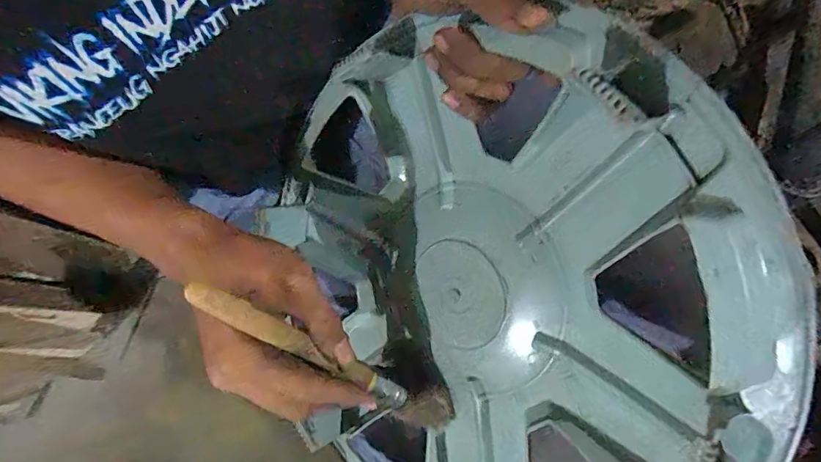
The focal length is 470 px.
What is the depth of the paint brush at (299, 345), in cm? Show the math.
Edge pixels: (185, 298), (453, 414)
Real size across the line of sight ≈ 18.0 cm
Size in the image = √((453 − 185)² + (414 − 298)²) = 292 px
Depth = focal length × real size / size in the image = 470 × 18.0 / 292 = 29.0 cm
